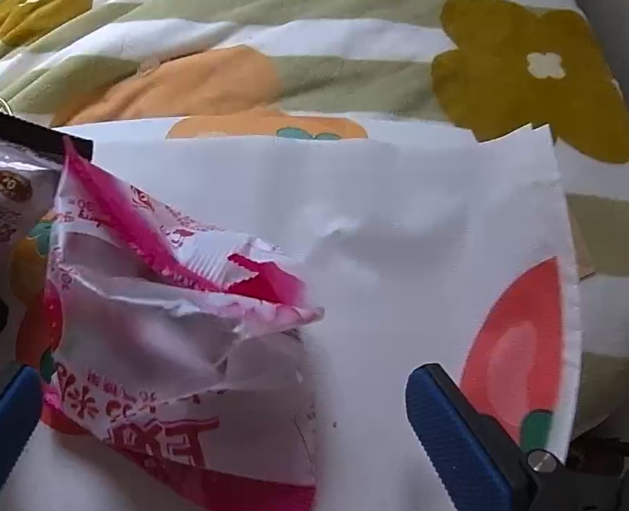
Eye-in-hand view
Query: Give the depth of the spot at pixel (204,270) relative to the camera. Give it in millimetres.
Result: I'd say 112 mm.
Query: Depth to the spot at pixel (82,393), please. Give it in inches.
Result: Approximately 3.9 in.
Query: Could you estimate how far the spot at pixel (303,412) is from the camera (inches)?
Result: The spot at pixel (303,412) sits about 5.1 in away.
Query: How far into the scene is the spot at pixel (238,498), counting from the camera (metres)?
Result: 0.121 m, roughly.
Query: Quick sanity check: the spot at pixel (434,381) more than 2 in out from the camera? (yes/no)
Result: Yes
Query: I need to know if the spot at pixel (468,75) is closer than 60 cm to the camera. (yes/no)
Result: Yes
